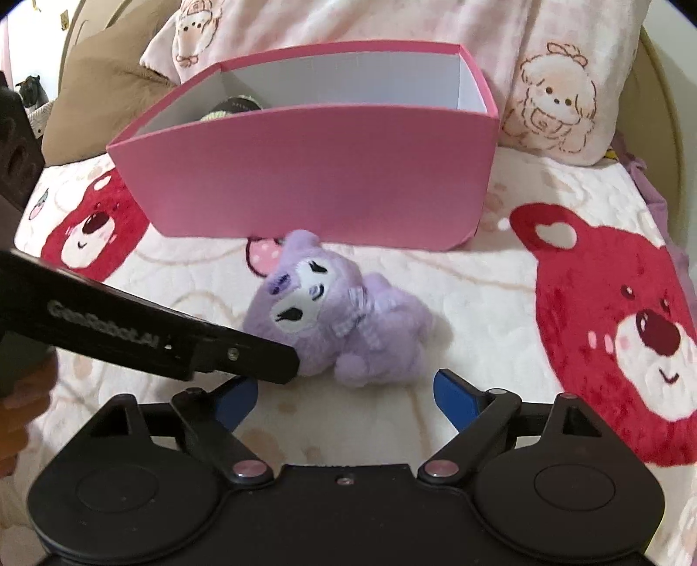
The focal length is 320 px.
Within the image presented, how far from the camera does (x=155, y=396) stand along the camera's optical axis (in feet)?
0.582

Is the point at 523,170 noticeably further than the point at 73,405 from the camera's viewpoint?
Yes

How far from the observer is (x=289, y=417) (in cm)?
16.4

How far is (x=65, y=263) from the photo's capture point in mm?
272

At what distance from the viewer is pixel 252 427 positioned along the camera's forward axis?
0.162m

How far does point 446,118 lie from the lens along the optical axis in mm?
138

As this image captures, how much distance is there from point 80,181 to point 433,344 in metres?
0.604

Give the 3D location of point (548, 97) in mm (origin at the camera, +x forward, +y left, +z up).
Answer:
(239, -209, 213)

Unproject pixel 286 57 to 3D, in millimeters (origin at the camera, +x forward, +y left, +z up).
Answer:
(277, 65, 269)

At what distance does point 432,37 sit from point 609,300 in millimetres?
305

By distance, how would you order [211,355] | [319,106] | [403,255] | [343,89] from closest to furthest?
[211,355], [319,106], [403,255], [343,89]

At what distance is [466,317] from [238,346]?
0.137 m

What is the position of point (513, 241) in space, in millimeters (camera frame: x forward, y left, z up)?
(216, -124, 46)

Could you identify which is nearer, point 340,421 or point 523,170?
point 340,421

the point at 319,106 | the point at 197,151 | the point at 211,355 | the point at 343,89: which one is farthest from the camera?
the point at 343,89

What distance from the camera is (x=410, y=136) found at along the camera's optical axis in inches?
5.99

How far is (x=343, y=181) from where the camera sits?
7.40 inches

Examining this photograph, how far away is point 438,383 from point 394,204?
11.8 cm

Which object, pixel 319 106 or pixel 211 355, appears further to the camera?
pixel 319 106

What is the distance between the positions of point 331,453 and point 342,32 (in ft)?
1.334

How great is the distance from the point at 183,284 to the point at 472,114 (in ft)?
0.745

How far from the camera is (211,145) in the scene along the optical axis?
176 millimetres

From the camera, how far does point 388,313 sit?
141 mm
